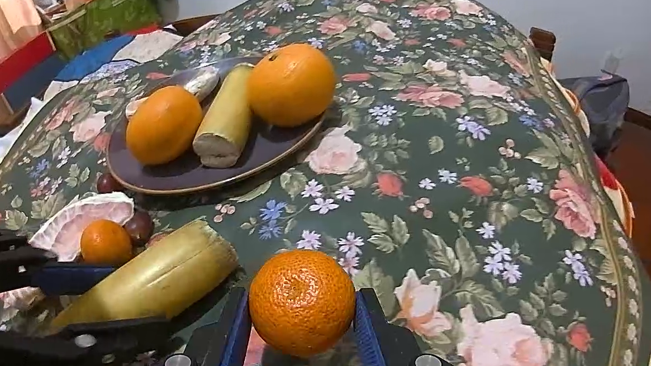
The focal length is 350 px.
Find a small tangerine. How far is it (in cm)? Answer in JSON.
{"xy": [302, 302], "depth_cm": 10.3}
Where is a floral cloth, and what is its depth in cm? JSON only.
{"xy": [477, 236], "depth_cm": 19.4}
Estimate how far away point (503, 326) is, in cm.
15.7
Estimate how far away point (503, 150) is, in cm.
23.4
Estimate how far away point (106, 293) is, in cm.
14.4
